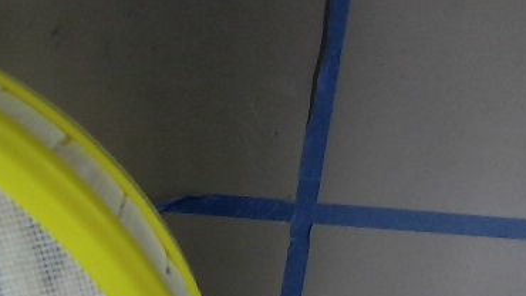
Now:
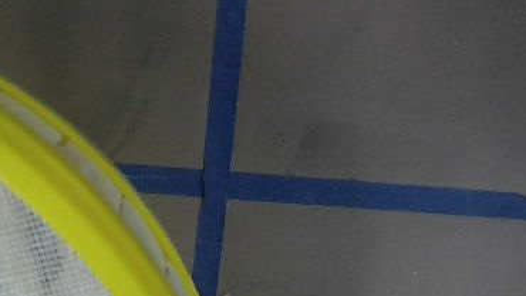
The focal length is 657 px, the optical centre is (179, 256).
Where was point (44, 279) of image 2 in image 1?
moved
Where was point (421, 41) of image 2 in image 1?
out of view
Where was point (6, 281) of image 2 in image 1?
moved
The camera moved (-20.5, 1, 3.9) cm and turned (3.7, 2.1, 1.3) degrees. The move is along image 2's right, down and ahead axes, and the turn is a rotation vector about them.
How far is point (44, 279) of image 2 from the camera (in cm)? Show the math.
Same point in image 1: it moved, so can't triangulate
Depth ≈ 15.1 cm
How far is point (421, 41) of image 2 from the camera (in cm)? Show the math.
Same point in image 1: out of view, so can't triangulate
Depth ≈ 22.9 cm
